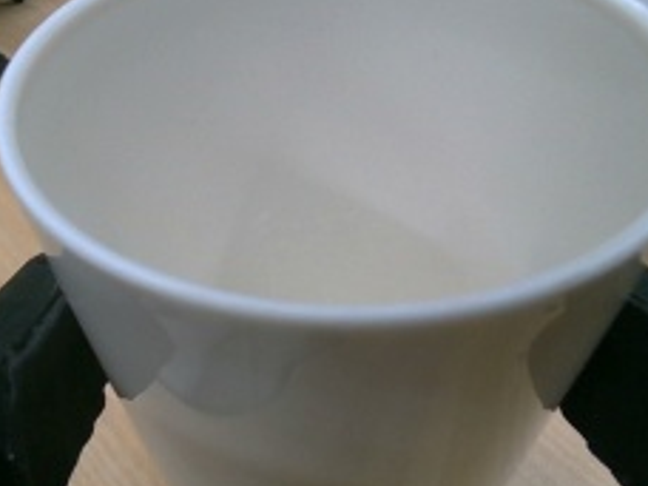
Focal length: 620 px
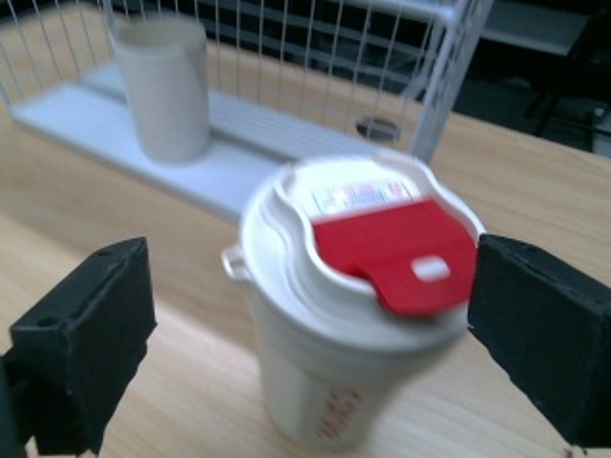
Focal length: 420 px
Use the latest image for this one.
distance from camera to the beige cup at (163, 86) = 306 millimeters
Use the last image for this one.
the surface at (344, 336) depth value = 126 millimeters
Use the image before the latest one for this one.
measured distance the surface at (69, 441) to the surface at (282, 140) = 56 millimeters
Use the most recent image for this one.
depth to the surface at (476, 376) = 273 millimeters
